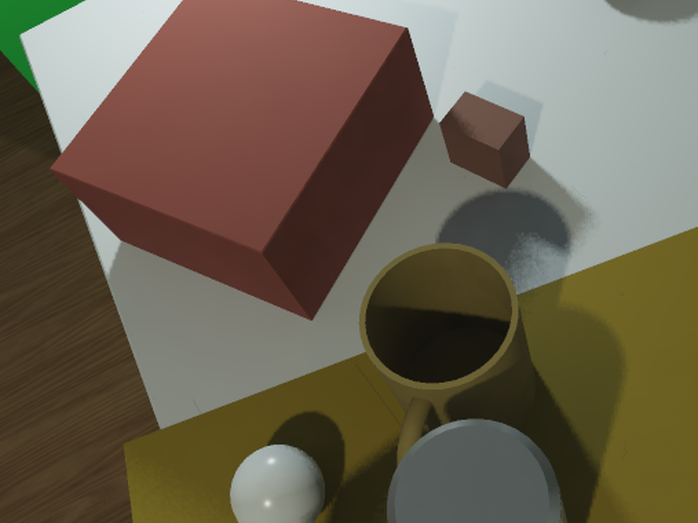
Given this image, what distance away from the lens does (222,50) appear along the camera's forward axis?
51.8 cm

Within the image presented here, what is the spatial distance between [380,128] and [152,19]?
0.276 m

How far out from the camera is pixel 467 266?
40.5cm

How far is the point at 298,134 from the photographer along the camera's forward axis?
469 millimetres

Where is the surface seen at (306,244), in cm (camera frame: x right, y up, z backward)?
(-2.3, 1.0, -47.0)

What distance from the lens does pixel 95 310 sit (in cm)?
156.3

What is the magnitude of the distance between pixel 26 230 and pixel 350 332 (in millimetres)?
1370

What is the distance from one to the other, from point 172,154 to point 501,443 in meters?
0.268

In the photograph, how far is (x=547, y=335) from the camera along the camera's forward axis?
0.458m

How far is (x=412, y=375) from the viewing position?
465 mm

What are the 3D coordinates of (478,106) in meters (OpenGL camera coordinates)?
(0.078, 0.093, -0.499)

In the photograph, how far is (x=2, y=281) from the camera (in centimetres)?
165.9

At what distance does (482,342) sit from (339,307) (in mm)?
92

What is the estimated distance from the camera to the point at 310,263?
0.481 meters
